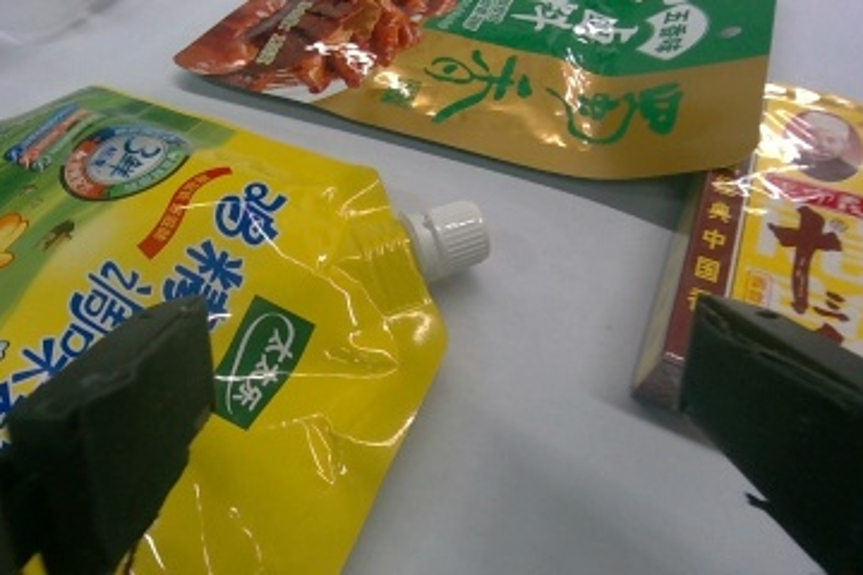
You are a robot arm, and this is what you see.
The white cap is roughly 2 centimetres across.
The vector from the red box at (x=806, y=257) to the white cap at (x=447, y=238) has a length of 10 centimetres.
